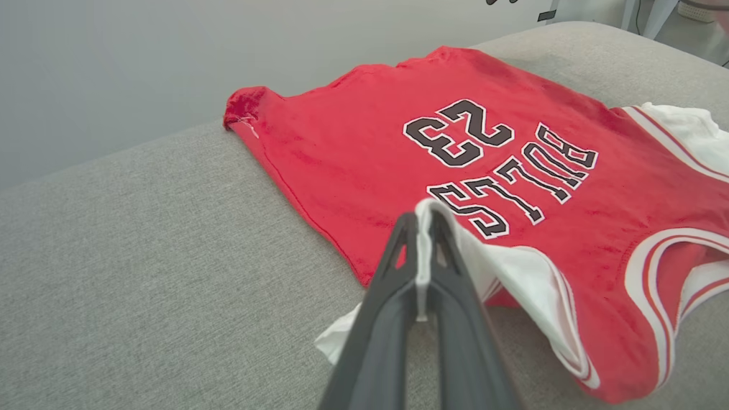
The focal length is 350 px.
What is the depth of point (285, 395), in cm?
18.0
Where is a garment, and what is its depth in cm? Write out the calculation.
Location: (598, 195)
Edge pixels: (312, 91), (724, 288)
Apparent span = √((724 − 312)² + (288 − 91)²) = 457 px
Actual span ≈ 40.0 cm
Depth = focal length × actual span / apparent span = 350 × 40.0 / 457 = 30.6 cm
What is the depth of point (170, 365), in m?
0.186
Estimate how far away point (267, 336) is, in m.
0.199
